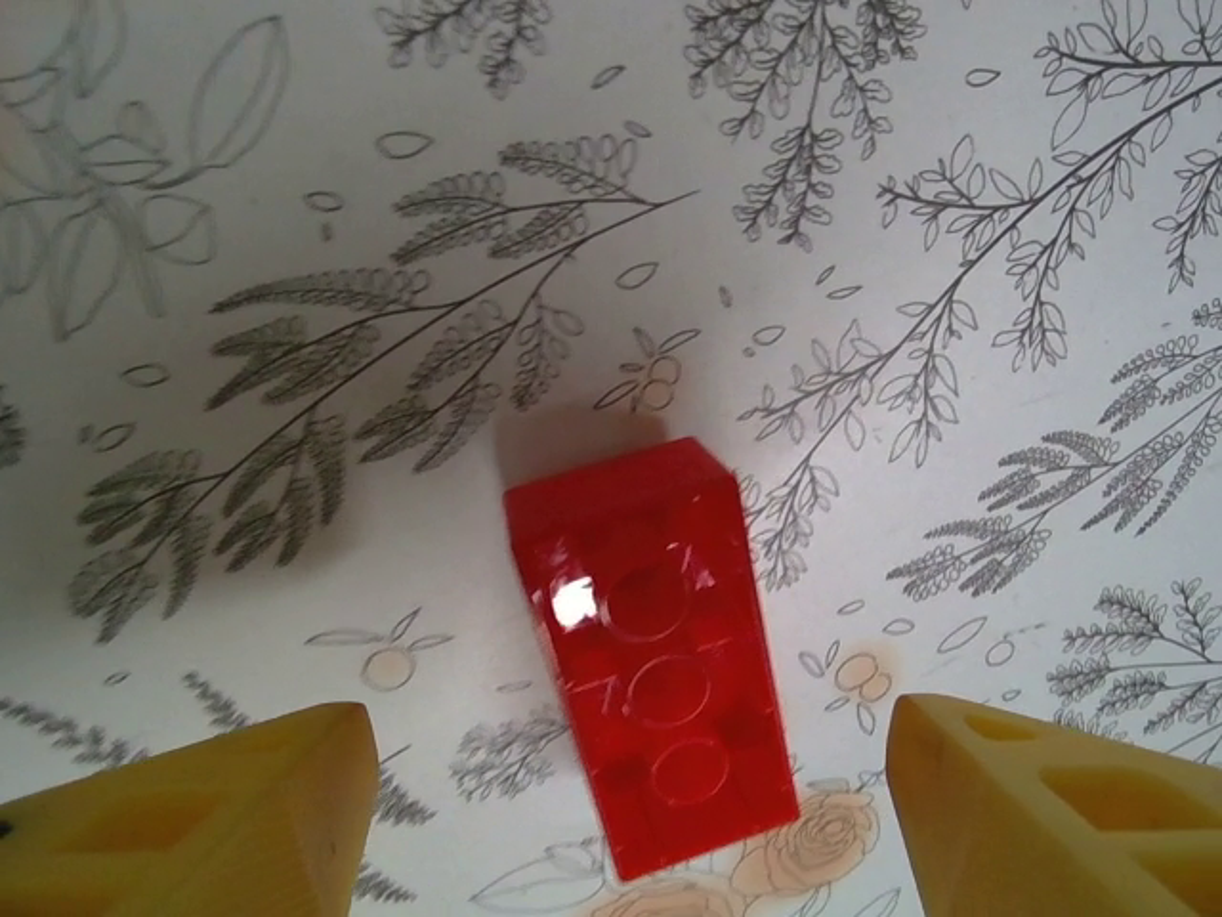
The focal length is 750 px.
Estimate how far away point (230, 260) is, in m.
0.100
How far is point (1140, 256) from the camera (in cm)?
12.8
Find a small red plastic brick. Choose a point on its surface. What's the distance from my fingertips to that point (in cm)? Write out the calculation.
Where the fingertips would meet: at (631, 731), depth ≈ 9.4 cm
Small red plastic brick: at (631, 543), depth ≈ 10.1 cm
Forward = object depth - fingertip depth = 10.1 - 9.4 = 0.7 cm
Right of the fingertips ≈ 0.0 cm
Down from the fingertips ≈ -2.3 cm
Total distance = sqrt(forward^2 + right^2 + down^2) = sqrt(0.7^2 + 0.0^2 + (-2.3)^2) = 2.4 cm
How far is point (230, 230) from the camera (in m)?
0.099
